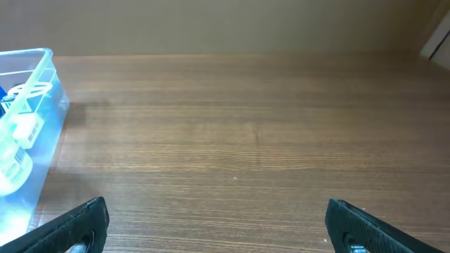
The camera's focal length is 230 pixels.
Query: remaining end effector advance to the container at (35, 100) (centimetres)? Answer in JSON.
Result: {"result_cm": 24.6}
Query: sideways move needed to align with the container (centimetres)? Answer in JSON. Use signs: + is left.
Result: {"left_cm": 28.0}
